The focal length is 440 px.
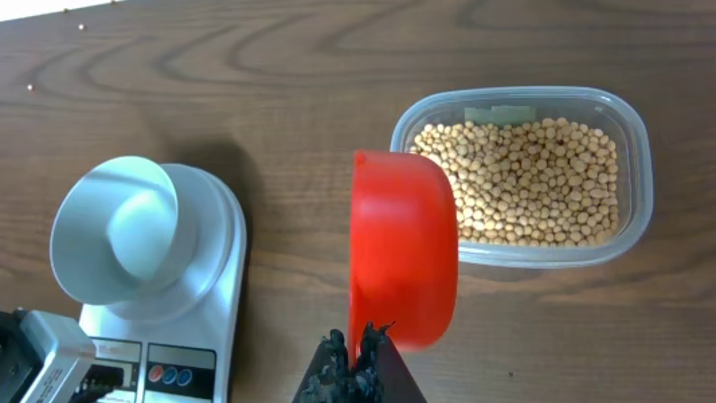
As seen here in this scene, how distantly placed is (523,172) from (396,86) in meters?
0.155

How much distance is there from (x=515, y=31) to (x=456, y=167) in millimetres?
169

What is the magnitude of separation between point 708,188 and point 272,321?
0.347m

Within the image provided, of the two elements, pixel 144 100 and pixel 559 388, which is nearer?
pixel 559 388

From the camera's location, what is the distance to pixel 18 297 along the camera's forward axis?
0.434m

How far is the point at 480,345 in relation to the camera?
12.67 inches

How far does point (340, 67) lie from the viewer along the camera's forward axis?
43.0 centimetres

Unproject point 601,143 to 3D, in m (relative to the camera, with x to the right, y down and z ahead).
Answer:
(0.163, -0.039, 0.298)

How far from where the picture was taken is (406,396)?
66 mm

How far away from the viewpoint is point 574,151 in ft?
0.993

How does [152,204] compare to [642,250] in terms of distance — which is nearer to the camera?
[642,250]

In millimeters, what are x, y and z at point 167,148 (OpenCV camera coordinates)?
(-199, -55, 449)

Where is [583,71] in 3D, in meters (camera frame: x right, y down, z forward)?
(0.188, -0.108, 0.373)

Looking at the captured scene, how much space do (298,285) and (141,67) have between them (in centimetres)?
32.6

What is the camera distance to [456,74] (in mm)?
399

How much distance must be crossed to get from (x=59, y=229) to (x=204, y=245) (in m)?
0.119

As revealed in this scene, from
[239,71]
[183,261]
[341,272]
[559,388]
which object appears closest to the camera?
[559,388]

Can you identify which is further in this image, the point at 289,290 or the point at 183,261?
the point at 289,290

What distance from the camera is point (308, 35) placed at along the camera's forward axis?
1.482ft

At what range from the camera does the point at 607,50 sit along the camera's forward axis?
14.72 inches

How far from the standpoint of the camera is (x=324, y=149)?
404 mm

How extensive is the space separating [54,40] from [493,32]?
0.535 metres

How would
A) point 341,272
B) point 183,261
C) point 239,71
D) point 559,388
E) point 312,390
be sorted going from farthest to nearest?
point 239,71
point 341,272
point 183,261
point 559,388
point 312,390
